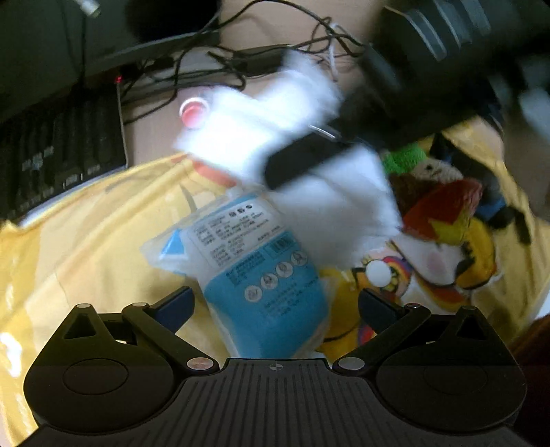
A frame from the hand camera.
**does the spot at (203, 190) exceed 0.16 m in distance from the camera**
yes

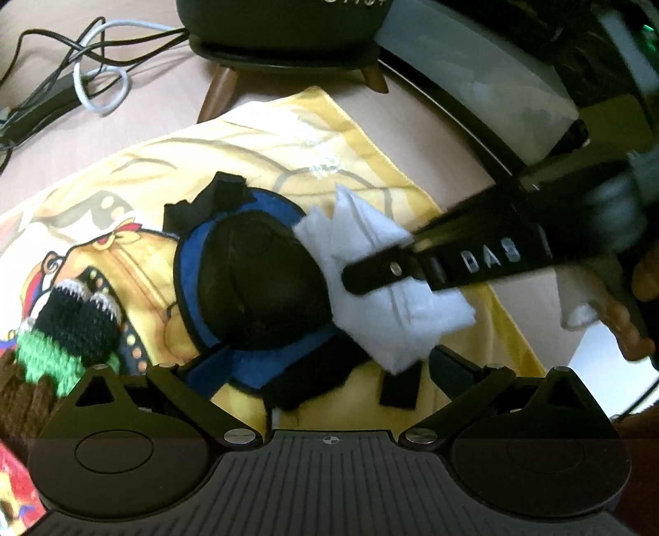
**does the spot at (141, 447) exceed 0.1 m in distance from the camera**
no

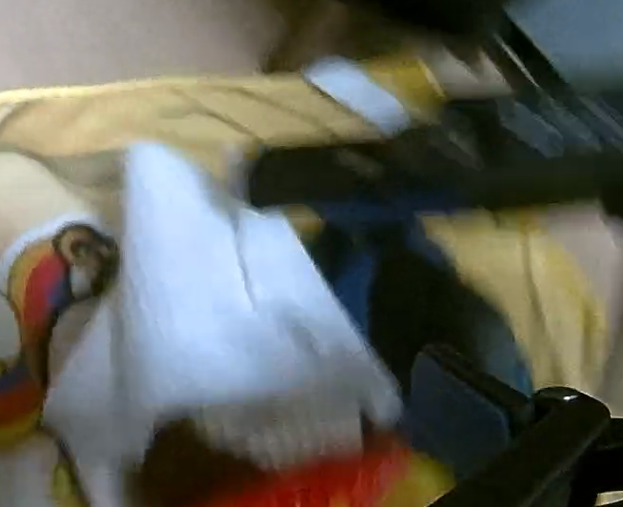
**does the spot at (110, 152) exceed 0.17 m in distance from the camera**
yes

